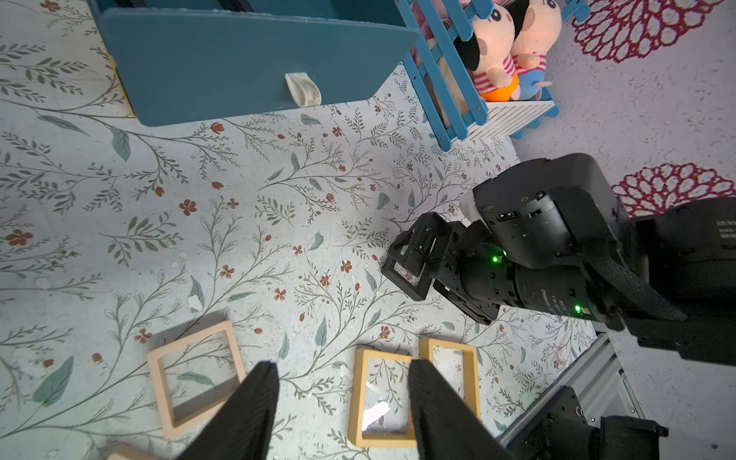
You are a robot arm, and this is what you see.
Seen from the camera, which is farther off, point (507,111) or point (173,395)? point (507,111)
Estimate the distance from the camera to point (117,421). 0.211 meters
Give me the depth of point (605,377). 0.526 meters
Where along the depth axis is point (202,306), counting from the camera? 0.259 meters
Give an estimate of the distance between point (117,421) and point (260,336). 0.122 meters
Say how far point (435,245) is from point (173,395). 0.289 meters
Are the camera and point (260,336) more than 0.15 meters apart? yes
